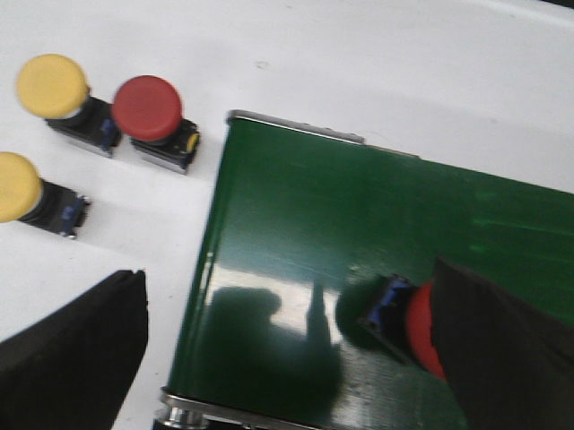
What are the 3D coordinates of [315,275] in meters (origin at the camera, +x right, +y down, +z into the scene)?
(0.015, 0.043, 0.236)

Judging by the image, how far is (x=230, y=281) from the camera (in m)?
0.232

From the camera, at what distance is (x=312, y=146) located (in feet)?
0.825

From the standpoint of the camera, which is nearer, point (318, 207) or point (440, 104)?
point (318, 207)

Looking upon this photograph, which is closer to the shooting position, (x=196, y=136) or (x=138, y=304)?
(x=138, y=304)

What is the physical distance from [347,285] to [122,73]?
228 millimetres

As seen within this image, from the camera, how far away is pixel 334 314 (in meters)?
0.232

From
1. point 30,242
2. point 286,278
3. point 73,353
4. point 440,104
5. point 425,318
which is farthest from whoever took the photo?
point 440,104

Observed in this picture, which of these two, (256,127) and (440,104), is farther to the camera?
(440,104)

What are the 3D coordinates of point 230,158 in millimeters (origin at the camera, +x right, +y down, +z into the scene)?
(-32, -21, 248)

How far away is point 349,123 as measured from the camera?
0.332 meters

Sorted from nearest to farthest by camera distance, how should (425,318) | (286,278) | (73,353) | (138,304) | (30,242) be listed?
(73,353) → (138,304) → (425,318) → (286,278) → (30,242)

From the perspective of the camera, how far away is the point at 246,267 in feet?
0.769

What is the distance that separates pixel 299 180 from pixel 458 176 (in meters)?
0.092

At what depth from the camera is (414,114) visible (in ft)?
1.108

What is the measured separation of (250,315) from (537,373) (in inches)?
6.69

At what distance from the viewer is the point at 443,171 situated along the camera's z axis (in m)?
0.254

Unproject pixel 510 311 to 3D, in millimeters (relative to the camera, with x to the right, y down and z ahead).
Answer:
(42, 22, 83)

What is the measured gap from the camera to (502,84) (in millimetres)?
349

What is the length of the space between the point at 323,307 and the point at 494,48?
26.2cm

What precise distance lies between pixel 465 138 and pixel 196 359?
0.248 metres

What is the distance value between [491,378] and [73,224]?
0.880 ft

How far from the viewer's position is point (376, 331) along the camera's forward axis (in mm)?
225
